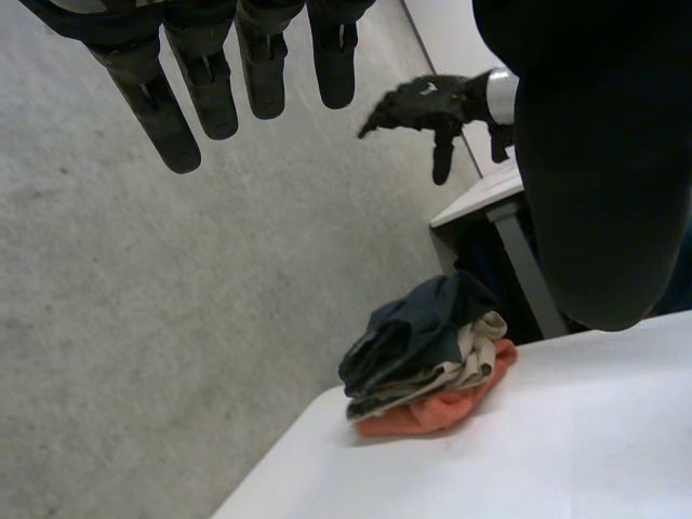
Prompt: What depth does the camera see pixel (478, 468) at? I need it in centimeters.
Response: Roughly 48.5 centimeters

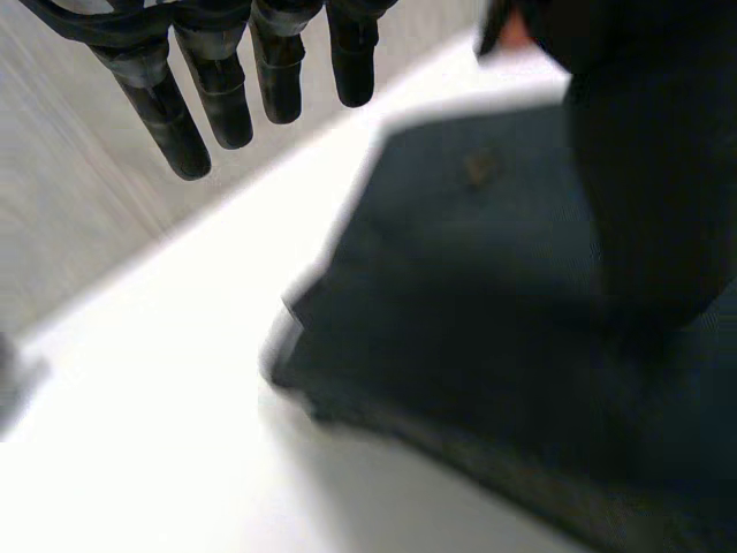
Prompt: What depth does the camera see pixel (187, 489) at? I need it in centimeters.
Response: Roughly 22.8 centimeters

